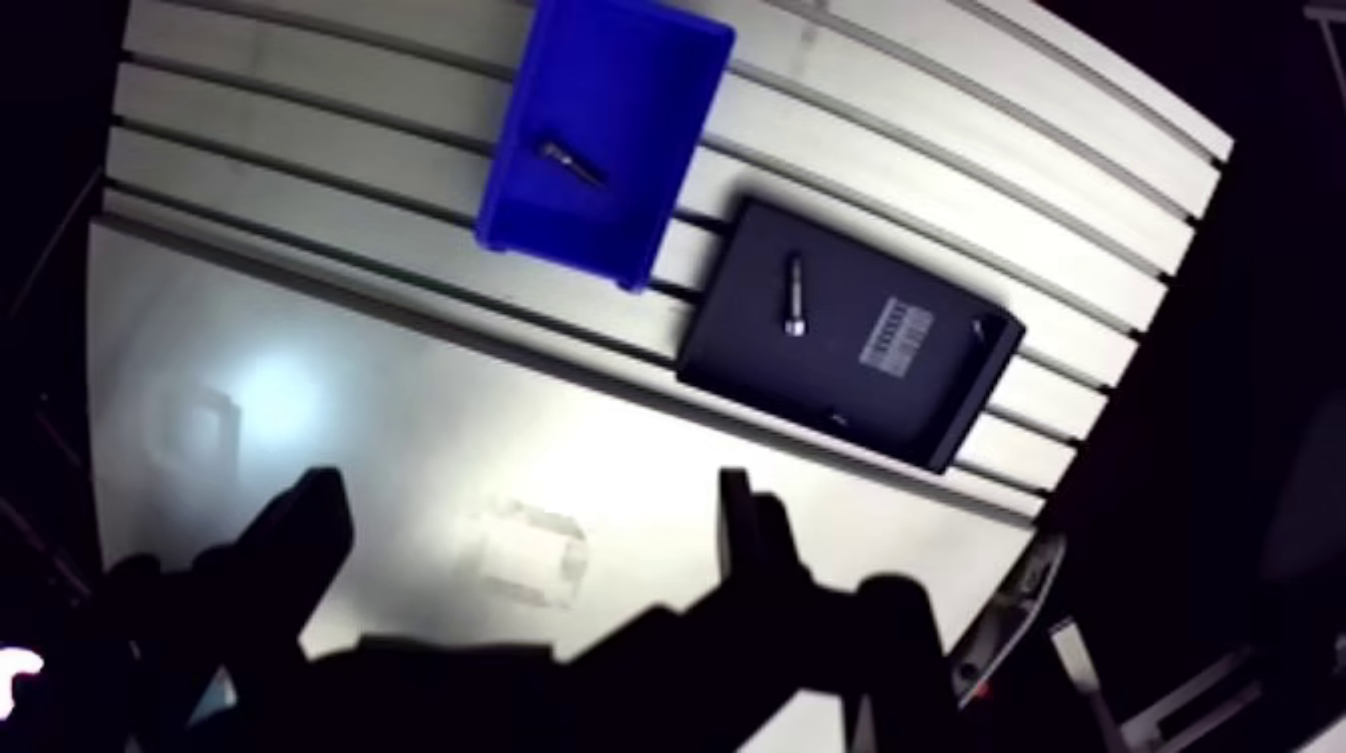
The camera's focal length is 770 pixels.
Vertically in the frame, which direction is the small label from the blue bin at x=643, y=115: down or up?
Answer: down
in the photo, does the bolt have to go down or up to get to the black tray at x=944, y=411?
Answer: down
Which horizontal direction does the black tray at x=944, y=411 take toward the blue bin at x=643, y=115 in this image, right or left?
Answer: left
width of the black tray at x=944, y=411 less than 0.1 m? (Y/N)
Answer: N.
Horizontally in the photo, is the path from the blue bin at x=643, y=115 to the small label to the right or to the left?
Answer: right
